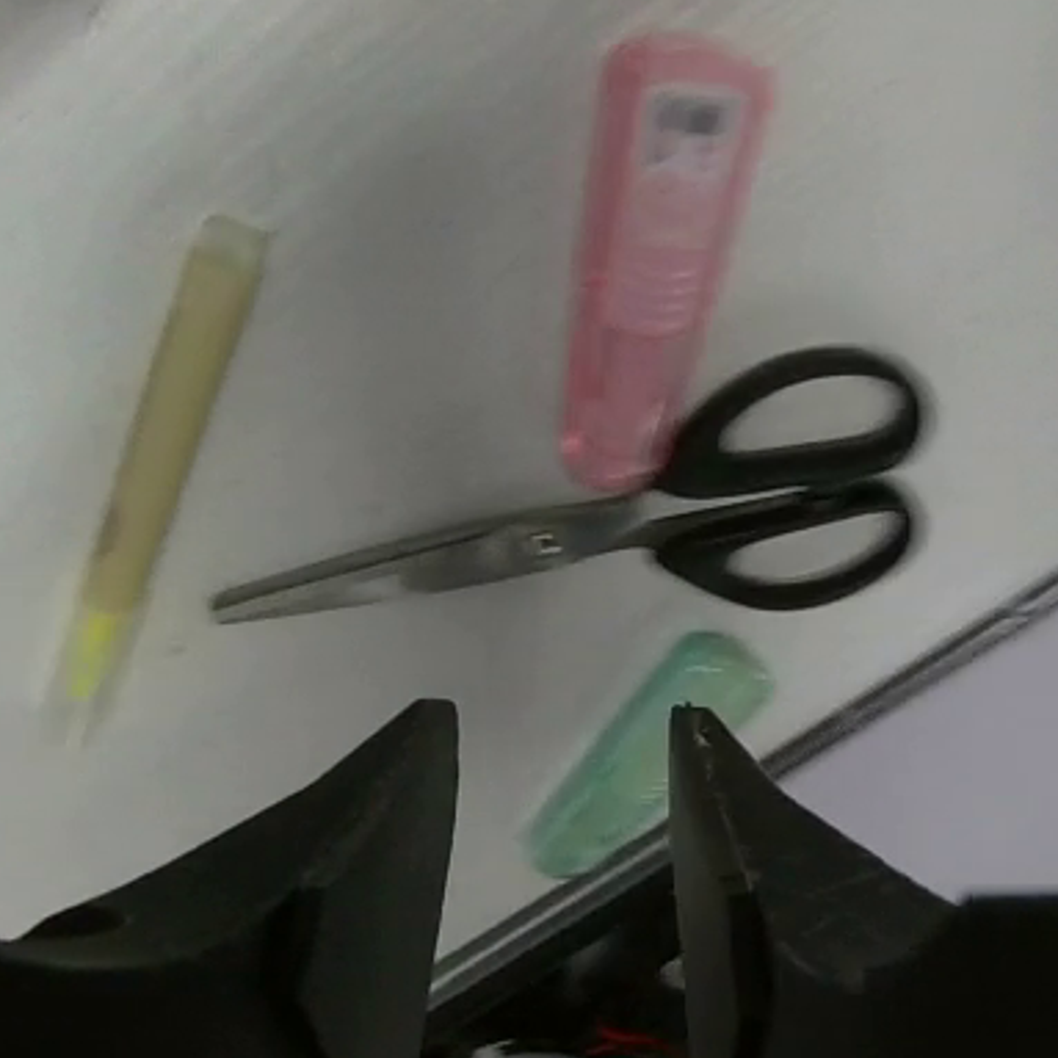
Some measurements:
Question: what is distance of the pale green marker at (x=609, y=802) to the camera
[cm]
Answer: 28.6 cm

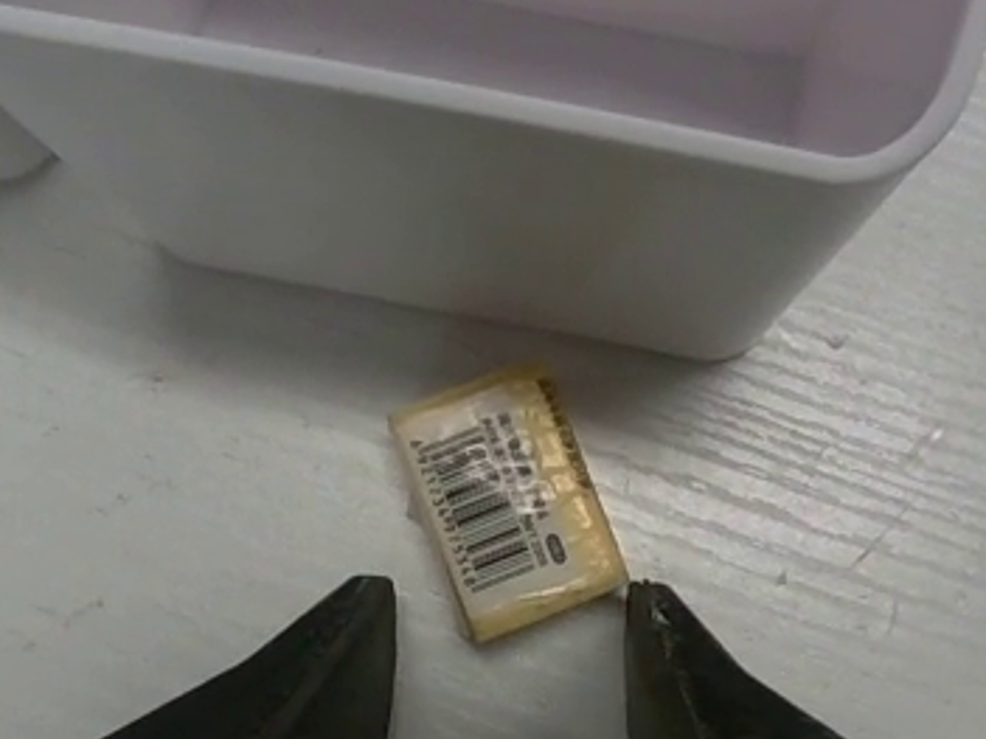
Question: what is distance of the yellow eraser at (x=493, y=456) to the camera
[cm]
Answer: 14.3 cm

